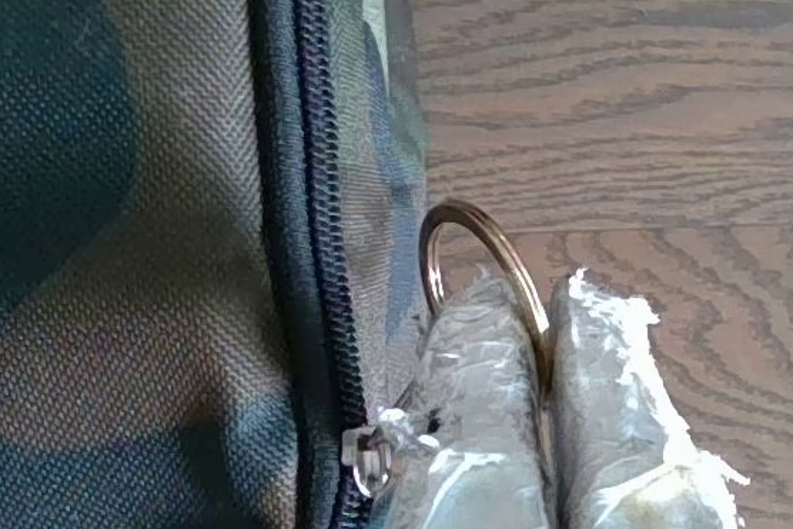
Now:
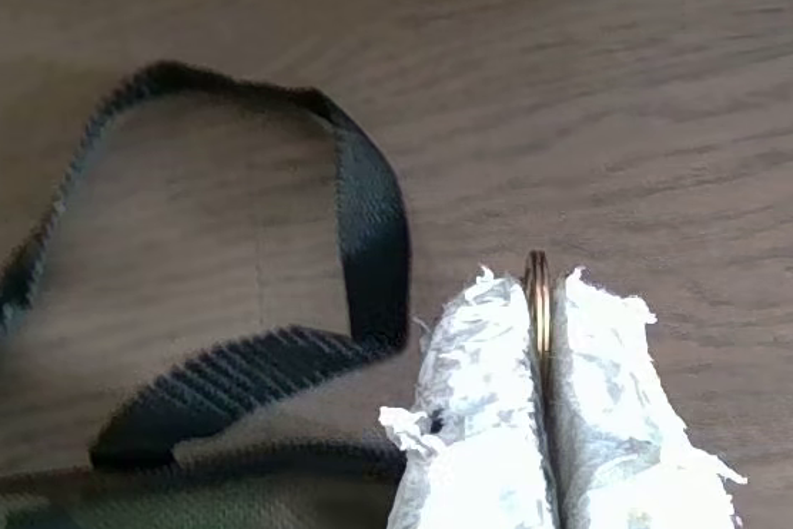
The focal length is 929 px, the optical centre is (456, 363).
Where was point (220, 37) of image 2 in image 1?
out of view
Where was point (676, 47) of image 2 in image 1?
out of view
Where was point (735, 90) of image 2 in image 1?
out of view
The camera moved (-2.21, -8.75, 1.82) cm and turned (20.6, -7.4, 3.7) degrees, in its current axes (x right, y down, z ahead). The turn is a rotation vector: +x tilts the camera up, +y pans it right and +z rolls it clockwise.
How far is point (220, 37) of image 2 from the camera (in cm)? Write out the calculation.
Match in image 1: out of view, so can't triangulate
Estimated depth ≈ 41.4 cm
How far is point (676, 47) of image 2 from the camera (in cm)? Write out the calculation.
Match in image 1: out of view, so can't triangulate
Estimated depth ≈ 36.5 cm
